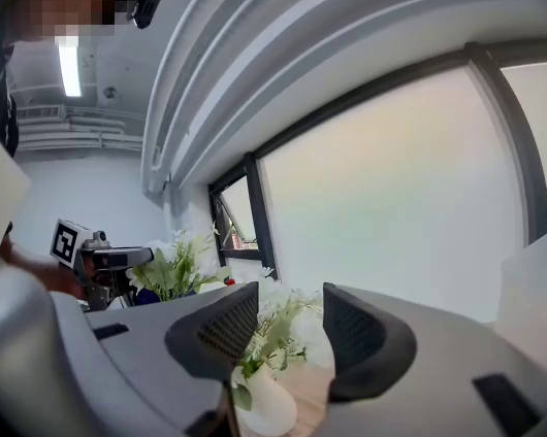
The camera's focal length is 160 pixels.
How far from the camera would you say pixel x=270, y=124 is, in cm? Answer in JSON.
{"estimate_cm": 87.5}
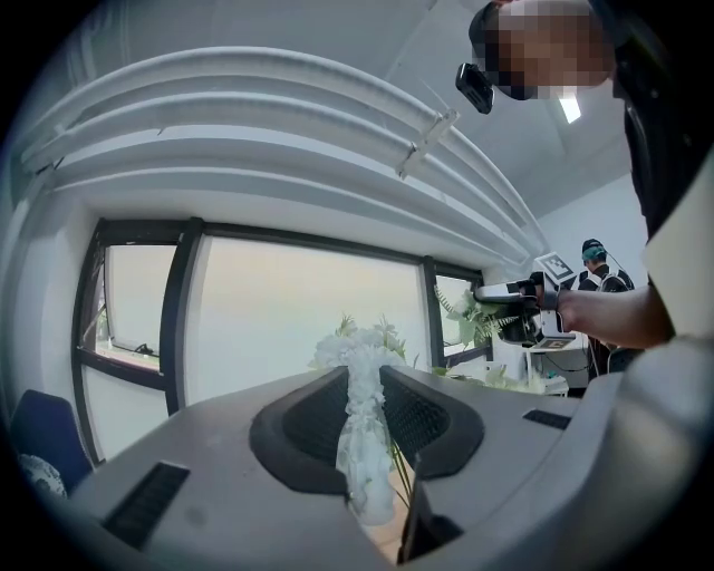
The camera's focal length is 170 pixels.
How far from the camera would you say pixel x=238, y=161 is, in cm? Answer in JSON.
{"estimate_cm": 58.4}
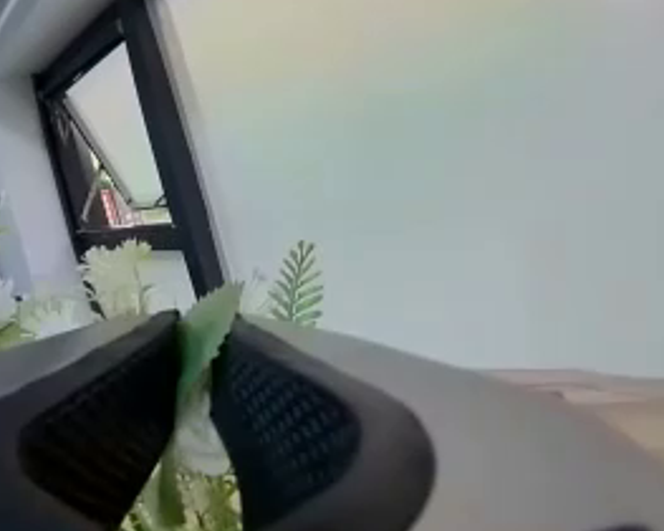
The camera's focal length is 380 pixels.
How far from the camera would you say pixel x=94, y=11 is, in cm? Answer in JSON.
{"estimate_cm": 91.3}
